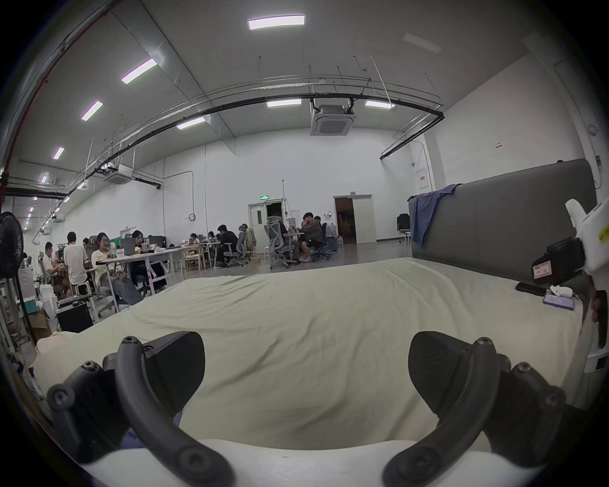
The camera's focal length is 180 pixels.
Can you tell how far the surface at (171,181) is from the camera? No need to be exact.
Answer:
roughly 6.8 meters
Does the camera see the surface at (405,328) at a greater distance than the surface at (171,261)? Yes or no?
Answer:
no
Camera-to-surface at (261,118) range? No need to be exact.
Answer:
roughly 5.9 meters
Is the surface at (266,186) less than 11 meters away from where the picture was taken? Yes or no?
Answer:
yes
